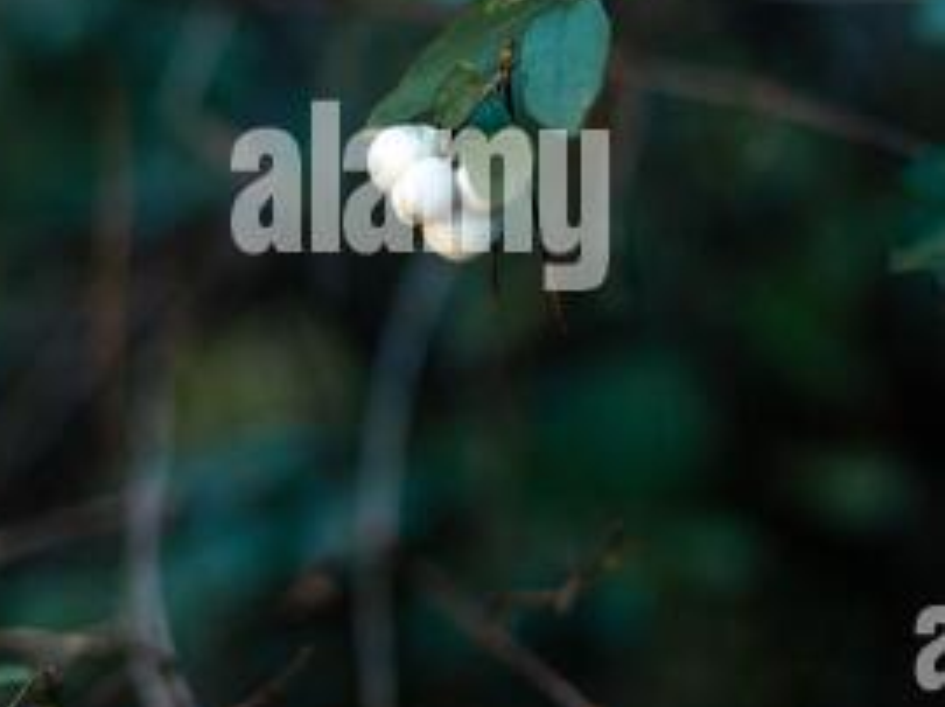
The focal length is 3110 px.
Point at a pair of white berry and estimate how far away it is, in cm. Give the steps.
Position in the image: (432, 190)
Edges: (383, 131), (484, 253)
Span in pixels = √((484 − 383)² + (253 − 131)²) = 158 px
Physical span ≈ 1.8 cm
Depth = focal length × physical span ÷ span in pixels = 3110 × 1.8 ÷ 158 = 35.4 cm
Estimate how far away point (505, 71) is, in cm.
35.4
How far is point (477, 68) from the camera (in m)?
0.355
